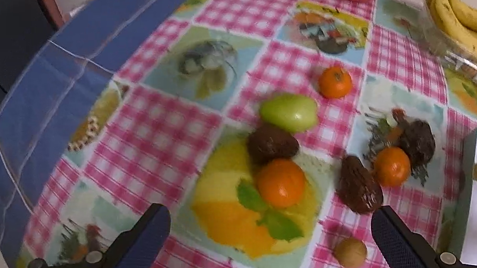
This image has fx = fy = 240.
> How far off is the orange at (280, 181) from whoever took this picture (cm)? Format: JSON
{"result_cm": 17.9}
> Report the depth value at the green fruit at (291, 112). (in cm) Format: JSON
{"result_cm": 20.7}
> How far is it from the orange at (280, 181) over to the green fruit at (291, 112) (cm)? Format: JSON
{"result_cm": 6.2}
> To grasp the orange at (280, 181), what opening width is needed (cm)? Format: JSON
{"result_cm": 3.8}
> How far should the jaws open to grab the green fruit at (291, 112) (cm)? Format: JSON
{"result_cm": 3.3}
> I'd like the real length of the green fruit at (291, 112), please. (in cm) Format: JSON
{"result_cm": 5.1}
